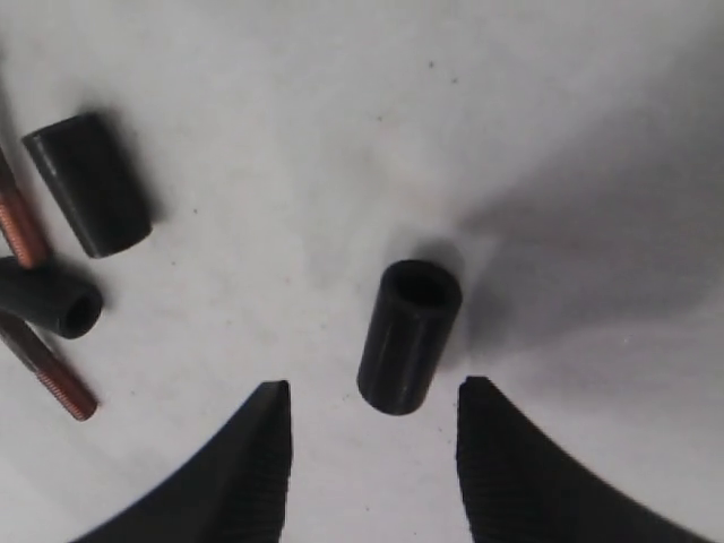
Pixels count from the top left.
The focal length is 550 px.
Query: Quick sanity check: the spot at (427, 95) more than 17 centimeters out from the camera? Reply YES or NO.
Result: NO
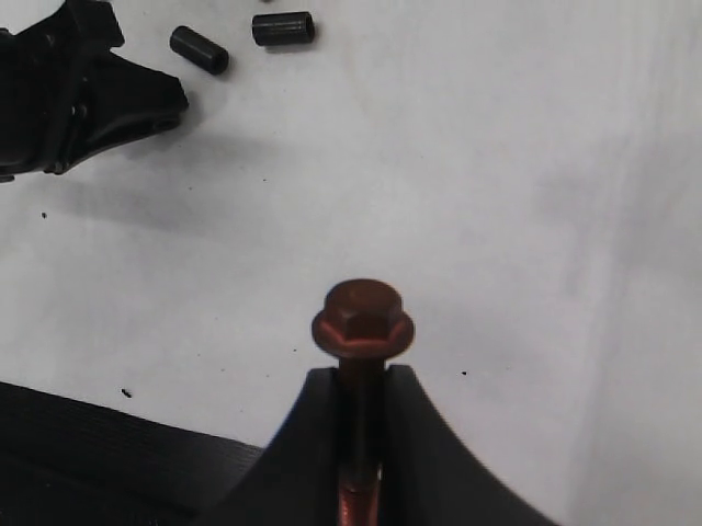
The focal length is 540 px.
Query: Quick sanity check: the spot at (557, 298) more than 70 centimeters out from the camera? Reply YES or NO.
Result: NO
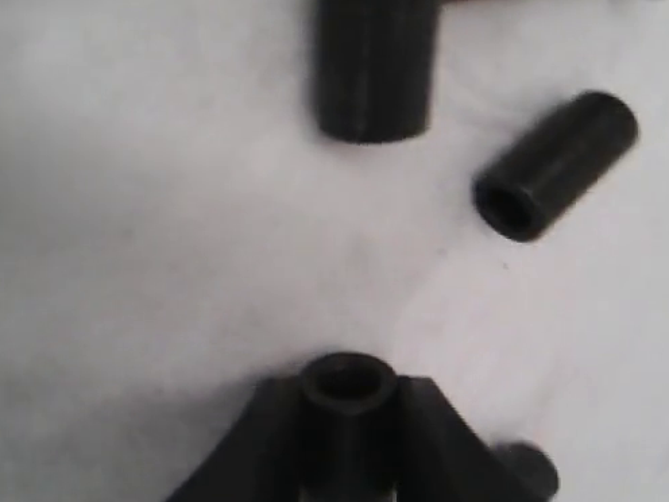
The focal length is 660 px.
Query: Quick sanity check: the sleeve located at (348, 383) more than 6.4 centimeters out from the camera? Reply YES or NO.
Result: YES
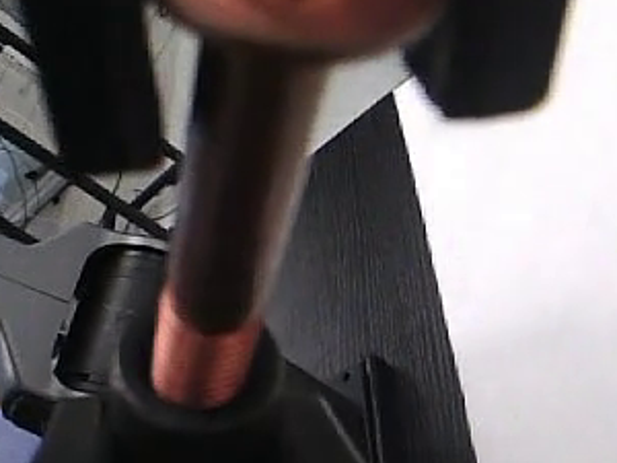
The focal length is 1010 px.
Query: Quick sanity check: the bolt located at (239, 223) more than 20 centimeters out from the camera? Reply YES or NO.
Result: NO
